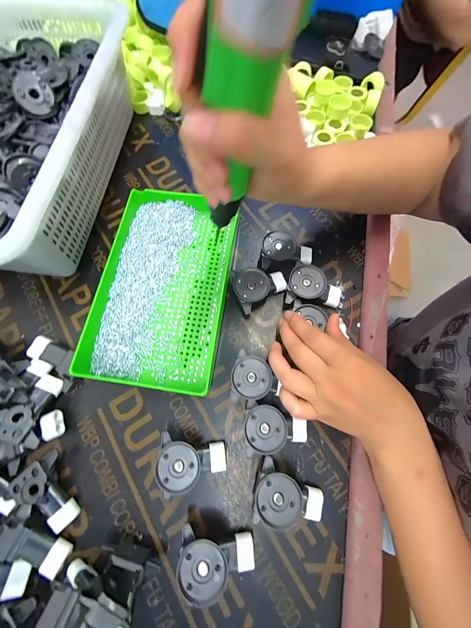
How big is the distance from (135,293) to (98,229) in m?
0.14

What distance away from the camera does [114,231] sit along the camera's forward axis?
1.121ft

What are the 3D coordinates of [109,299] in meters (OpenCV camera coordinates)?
(-0.153, -0.019, 0.287)

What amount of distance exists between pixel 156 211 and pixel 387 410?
34.0 cm

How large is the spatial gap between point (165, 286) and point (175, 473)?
0.658ft

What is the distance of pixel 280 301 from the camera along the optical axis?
0.990 ft

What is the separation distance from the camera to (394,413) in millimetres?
199

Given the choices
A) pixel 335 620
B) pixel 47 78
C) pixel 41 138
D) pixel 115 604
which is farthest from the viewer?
pixel 47 78

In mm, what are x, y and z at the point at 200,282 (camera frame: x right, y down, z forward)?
(-44, -41, 299)

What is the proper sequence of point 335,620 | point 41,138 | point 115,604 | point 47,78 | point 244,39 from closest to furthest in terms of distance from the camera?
point 244,39 < point 115,604 < point 335,620 < point 41,138 < point 47,78

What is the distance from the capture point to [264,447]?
9.11 inches

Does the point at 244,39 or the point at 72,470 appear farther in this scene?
the point at 72,470

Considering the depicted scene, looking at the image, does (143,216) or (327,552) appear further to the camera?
(143,216)

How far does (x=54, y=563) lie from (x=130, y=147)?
539 millimetres

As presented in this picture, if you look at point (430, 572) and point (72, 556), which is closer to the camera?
point (430, 572)

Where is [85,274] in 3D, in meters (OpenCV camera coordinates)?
(-0.208, -0.055, 0.325)

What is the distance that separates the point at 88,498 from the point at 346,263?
1.323 ft

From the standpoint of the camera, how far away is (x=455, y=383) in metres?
0.20

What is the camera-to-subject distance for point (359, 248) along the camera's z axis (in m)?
0.32

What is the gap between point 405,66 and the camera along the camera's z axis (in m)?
0.78

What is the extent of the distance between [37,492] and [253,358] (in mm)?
246

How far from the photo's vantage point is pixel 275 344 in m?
0.25

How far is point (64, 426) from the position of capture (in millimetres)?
258
